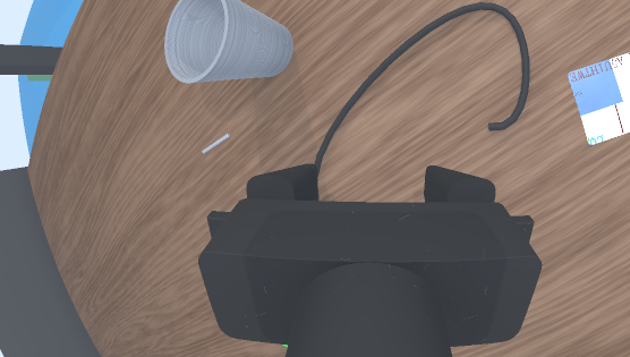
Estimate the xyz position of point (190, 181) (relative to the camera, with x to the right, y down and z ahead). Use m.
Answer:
(-0.144, 0.005, 0.389)

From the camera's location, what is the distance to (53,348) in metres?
0.669

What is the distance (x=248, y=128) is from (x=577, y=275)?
1.030 feet

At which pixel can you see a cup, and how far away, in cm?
(240, 45), 22.7 cm

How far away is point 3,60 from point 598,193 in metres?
2.459

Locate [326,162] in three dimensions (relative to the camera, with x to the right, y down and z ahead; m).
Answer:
(0.010, -0.013, 0.294)

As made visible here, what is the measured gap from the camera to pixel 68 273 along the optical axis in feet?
2.421

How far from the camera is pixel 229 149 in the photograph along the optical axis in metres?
0.348

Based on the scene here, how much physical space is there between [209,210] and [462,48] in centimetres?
30.3

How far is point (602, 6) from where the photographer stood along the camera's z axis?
0.162m

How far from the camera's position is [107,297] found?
0.609 metres

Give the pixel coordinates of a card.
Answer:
(626, 93)

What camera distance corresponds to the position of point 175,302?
46.0 centimetres

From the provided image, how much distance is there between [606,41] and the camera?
166 millimetres

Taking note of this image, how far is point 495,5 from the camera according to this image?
199mm

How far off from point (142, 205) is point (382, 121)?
1.199ft
